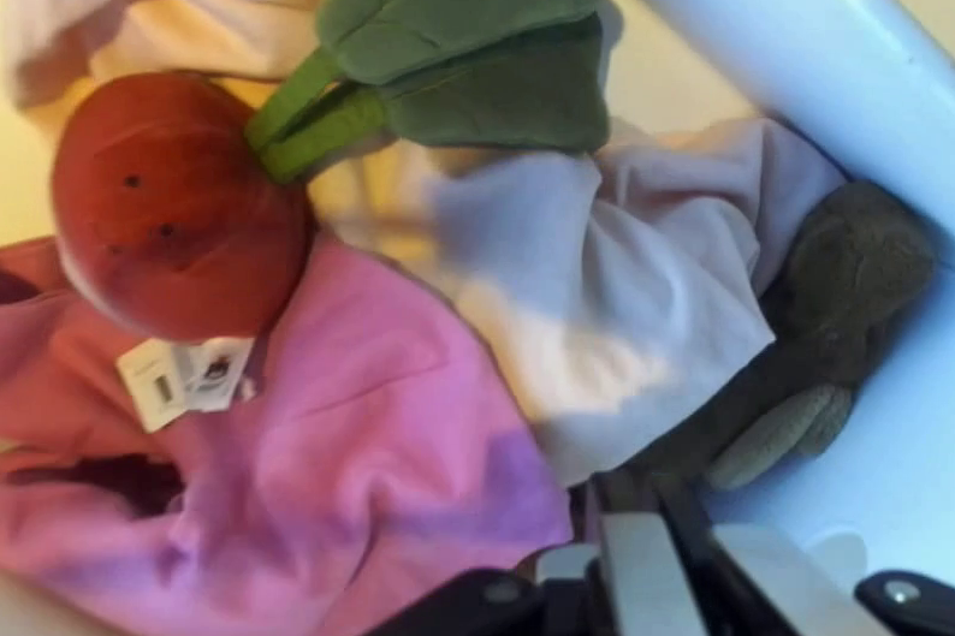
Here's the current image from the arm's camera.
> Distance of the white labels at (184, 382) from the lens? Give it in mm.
301
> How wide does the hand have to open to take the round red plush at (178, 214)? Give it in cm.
7
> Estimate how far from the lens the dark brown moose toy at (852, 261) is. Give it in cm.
28
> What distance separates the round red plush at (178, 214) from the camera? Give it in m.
0.24
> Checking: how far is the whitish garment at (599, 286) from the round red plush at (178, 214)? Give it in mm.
122
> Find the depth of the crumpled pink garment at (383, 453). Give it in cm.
27
